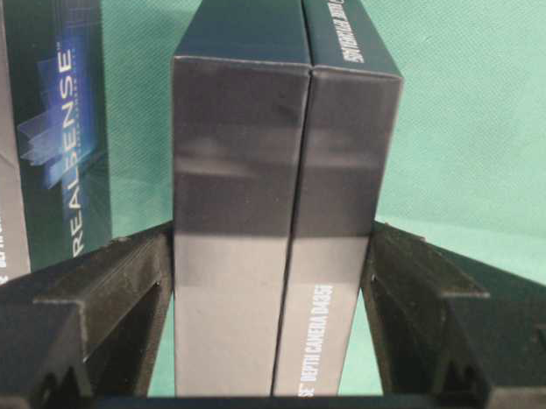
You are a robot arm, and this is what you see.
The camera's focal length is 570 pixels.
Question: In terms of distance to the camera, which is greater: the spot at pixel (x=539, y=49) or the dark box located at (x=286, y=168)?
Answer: spot at pixel (x=539, y=49)

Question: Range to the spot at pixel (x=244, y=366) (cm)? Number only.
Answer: 15.9

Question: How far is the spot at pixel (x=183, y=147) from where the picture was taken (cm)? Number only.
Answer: 12.9

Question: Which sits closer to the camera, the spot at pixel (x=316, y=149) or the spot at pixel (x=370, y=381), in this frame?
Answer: spot at pixel (x=316, y=149)

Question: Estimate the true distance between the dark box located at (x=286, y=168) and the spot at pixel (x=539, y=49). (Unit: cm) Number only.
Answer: 17.2

